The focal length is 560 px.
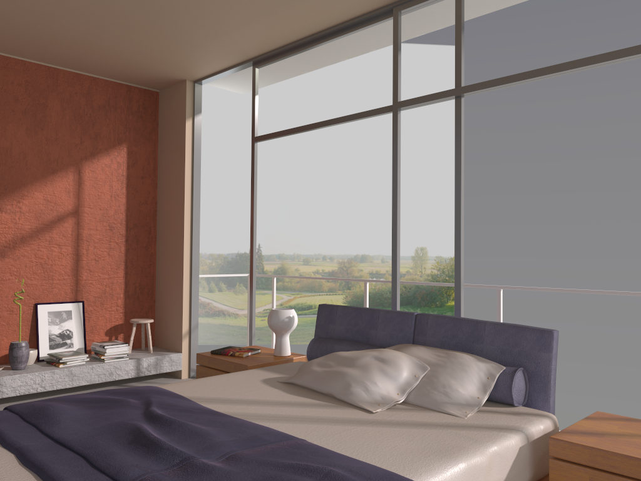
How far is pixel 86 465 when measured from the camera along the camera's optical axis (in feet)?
6.17

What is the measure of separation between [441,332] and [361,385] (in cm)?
69

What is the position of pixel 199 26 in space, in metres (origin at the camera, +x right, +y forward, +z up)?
(-0.99, 4.52, 1.74)

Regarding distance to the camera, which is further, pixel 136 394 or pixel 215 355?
pixel 215 355

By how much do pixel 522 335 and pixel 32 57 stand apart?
4997mm

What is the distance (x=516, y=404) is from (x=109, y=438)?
73.6 inches

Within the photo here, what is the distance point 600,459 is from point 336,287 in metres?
20.9

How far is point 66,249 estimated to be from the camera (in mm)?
5555

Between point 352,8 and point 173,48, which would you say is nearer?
point 352,8

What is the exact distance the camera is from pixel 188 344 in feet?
19.2

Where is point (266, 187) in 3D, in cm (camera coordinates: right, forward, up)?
(-223, 2285, 218)

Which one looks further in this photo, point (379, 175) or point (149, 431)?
point (379, 175)

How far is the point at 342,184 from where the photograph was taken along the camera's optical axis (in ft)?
75.9

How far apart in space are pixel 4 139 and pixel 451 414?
4.74m

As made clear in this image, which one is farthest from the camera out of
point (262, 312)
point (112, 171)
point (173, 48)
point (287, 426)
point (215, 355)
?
point (262, 312)

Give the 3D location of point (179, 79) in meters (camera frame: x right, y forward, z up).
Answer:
(-1.49, 5.90, 1.71)

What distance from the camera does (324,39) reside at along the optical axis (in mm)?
4631

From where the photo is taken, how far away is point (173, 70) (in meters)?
5.60

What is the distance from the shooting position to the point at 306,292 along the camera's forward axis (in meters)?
22.9

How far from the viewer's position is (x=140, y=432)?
6.85 feet

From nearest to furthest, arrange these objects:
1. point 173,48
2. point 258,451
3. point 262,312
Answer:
point 258,451 → point 173,48 → point 262,312

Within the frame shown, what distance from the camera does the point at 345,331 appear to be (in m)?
3.73

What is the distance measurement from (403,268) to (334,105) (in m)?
7.40
